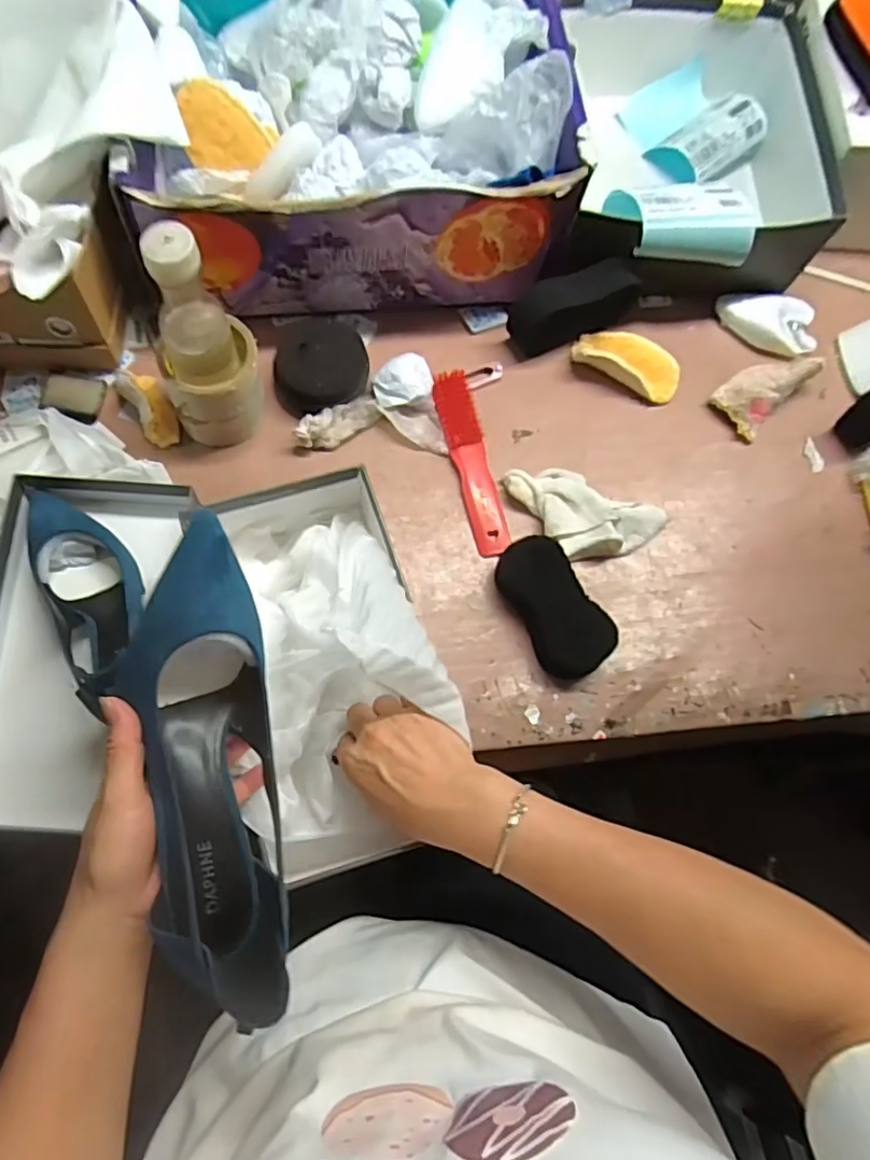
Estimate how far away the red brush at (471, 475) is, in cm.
60.4
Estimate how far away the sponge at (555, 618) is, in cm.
54.8
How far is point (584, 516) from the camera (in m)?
0.567
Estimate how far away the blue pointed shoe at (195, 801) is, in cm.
34.4
